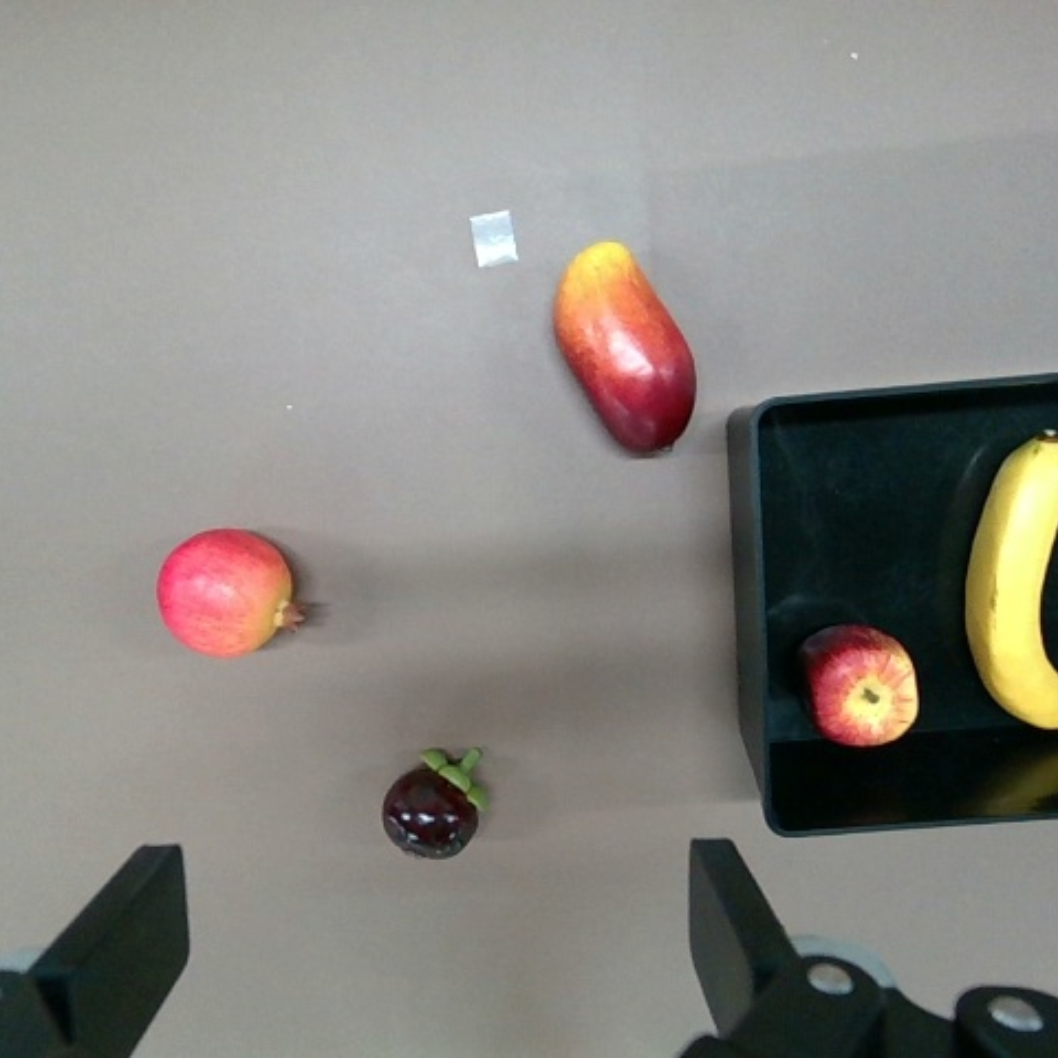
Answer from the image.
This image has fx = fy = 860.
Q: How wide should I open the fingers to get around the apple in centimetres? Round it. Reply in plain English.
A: Best guess: 6 cm.
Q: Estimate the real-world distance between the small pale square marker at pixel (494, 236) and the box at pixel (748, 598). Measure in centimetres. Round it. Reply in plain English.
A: It comes to 26 cm.
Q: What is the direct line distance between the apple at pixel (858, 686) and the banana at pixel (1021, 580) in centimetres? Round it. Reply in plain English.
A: Looks like 12 cm.
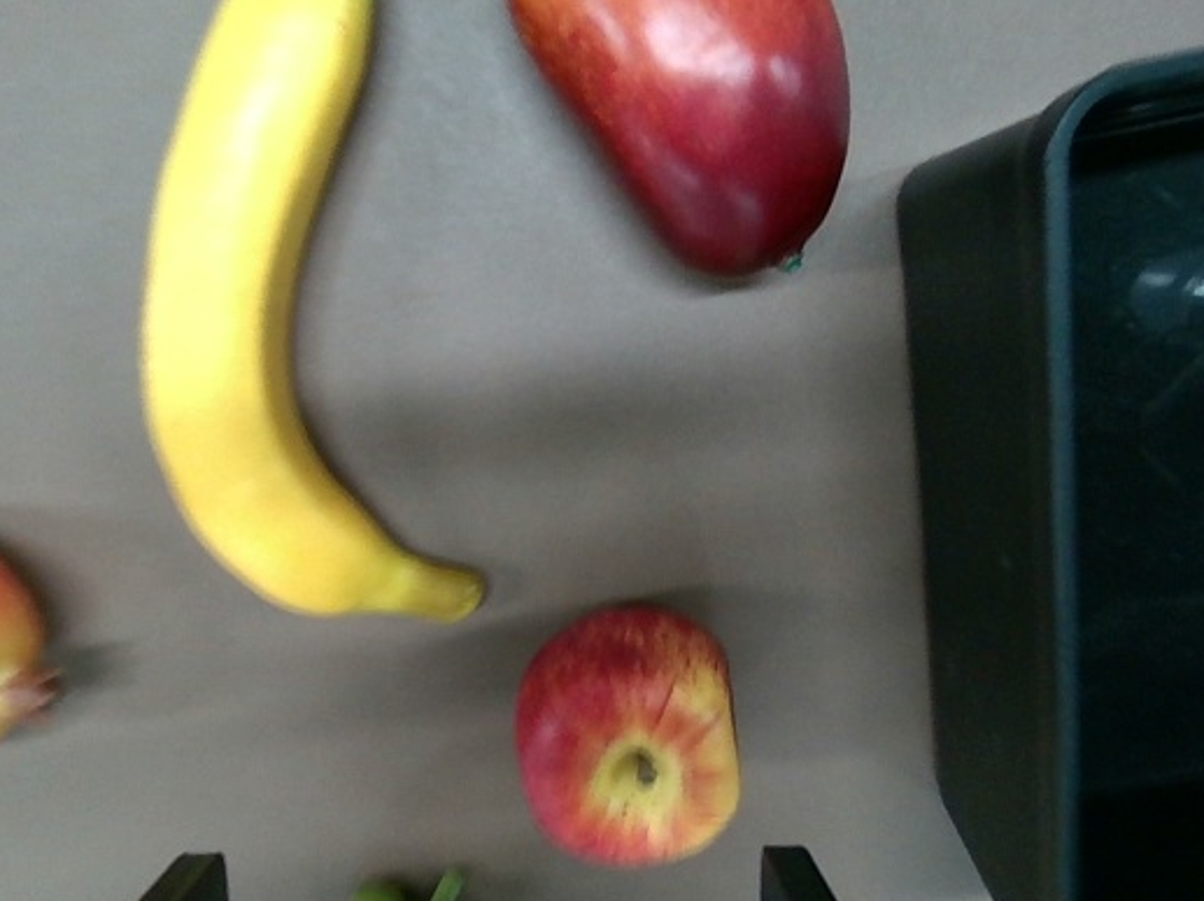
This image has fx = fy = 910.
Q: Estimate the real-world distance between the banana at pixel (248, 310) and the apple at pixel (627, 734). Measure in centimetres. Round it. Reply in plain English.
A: It comes to 15 cm.
